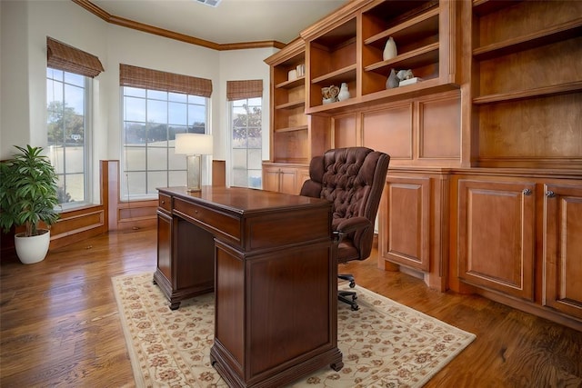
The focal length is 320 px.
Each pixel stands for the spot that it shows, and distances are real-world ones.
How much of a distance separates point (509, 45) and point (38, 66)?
14.4 ft

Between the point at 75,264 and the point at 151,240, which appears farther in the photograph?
the point at 151,240

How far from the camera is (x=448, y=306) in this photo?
88.6 inches

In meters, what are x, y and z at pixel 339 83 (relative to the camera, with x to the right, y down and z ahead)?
(0.60, -1.36, 3.97)

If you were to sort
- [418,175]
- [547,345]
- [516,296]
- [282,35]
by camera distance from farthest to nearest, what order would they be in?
[282,35] → [418,175] → [516,296] → [547,345]

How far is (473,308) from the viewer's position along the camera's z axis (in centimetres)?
223

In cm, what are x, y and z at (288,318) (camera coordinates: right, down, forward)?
(-1, 55, 142)

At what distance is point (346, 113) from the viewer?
3863 mm

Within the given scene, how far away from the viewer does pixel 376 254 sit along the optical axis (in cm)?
348

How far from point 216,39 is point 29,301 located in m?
4.33

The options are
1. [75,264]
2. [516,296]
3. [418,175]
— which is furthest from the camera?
[75,264]

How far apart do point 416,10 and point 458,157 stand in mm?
1497

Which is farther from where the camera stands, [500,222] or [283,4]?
[283,4]

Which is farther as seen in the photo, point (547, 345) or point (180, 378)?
point (547, 345)

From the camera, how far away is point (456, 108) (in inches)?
111

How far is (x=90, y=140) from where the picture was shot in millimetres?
4340

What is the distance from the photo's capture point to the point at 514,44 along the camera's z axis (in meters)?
2.22

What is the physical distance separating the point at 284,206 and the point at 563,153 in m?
2.10

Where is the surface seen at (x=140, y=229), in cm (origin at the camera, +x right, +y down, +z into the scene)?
(-221, 52, 475)

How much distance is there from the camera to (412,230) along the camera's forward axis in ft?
8.75

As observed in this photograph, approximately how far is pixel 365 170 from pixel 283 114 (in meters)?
3.06

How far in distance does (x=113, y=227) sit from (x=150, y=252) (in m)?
1.42

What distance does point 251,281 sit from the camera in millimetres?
1300
